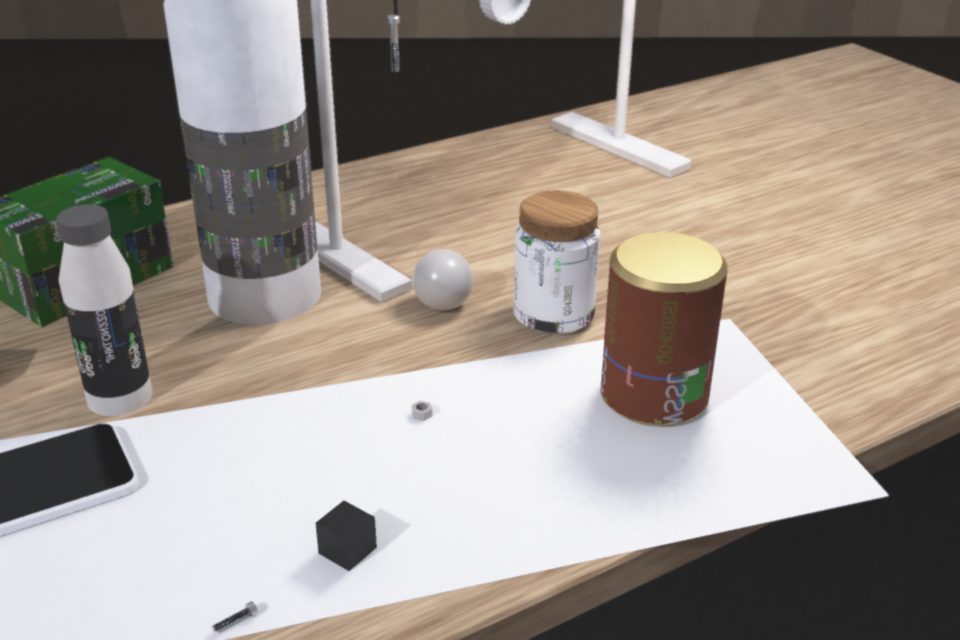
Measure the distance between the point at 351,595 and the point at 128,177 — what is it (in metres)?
0.424

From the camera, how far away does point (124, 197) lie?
0.856 meters

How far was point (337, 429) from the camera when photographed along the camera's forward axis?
73.9 cm

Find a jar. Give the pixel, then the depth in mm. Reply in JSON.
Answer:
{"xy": [556, 262], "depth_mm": 796}

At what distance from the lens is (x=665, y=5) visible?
134.17 inches

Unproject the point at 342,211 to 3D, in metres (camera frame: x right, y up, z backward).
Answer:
(-0.123, 0.097, -1.004)

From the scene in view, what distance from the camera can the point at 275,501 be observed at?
0.679 metres

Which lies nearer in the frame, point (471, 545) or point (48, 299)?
point (471, 545)

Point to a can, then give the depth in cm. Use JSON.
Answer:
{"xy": [662, 327], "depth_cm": 69.6}

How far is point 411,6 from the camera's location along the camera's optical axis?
3.393m

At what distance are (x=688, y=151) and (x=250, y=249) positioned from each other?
49.6 centimetres

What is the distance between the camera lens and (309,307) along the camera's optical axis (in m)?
0.864

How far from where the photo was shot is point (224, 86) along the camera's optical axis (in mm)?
745

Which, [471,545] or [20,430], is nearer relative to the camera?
[471,545]

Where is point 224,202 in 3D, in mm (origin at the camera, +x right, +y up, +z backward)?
(-180, 83, -792)

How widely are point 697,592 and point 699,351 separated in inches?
35.06

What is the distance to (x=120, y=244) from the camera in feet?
2.850

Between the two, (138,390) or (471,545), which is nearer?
(471,545)

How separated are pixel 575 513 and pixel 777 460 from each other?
141mm
